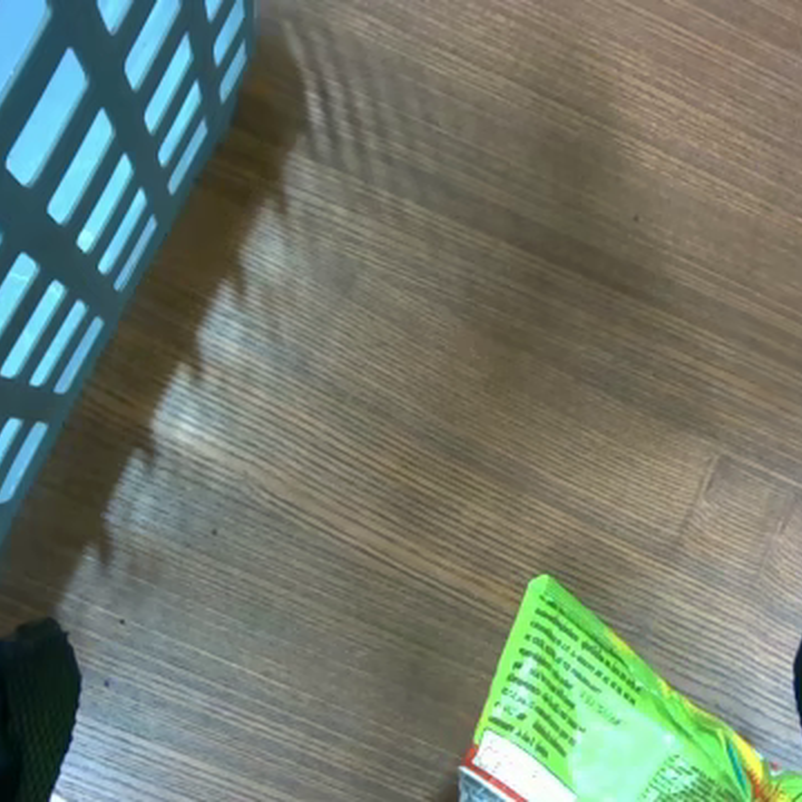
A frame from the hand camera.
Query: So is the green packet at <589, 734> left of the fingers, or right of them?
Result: right
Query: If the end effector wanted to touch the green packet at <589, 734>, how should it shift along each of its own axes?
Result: Right by 52 millimetres / down by 141 millimetres / forward by 104 millimetres
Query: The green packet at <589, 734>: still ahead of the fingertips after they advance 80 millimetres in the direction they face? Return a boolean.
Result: True
